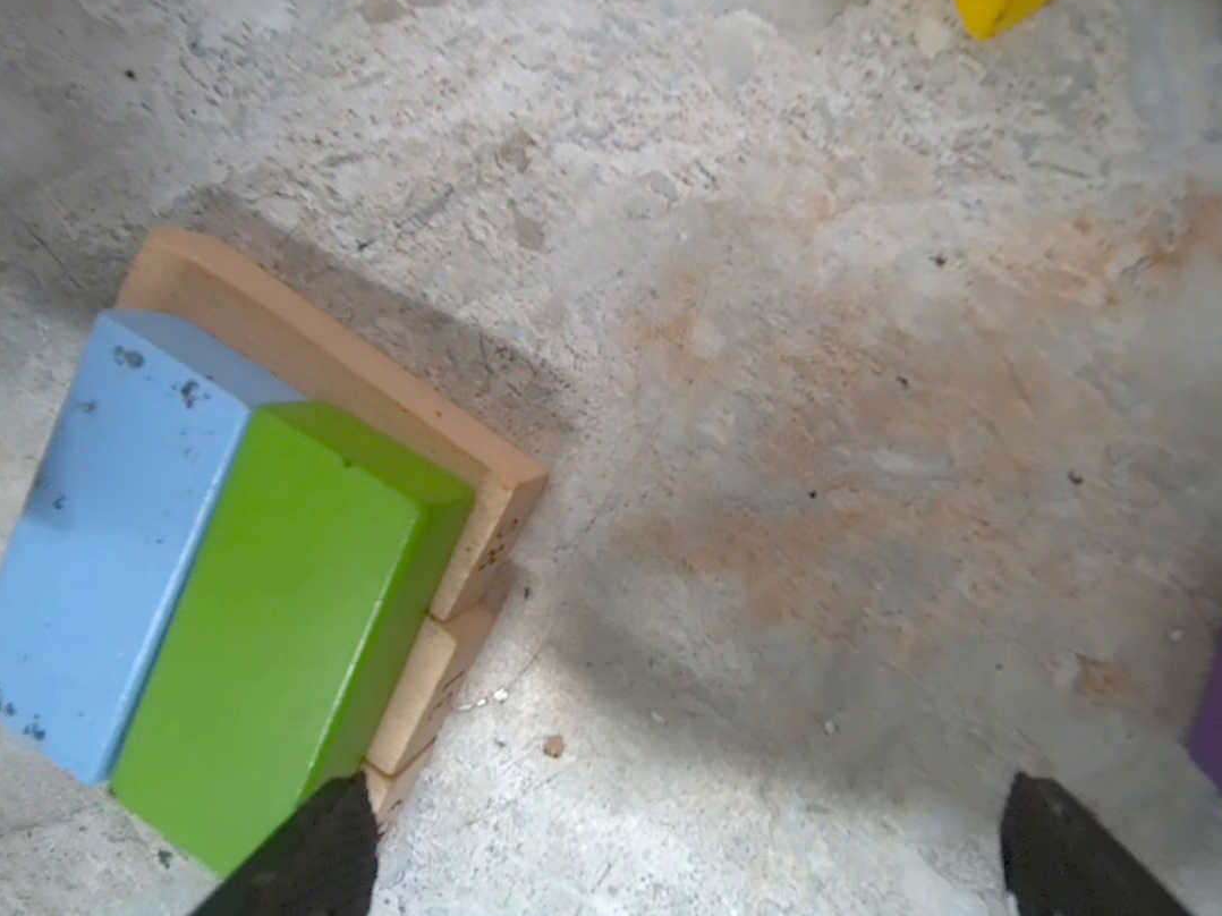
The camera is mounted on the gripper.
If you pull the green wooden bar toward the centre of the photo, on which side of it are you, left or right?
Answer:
right
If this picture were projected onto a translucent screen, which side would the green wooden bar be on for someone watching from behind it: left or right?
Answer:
right
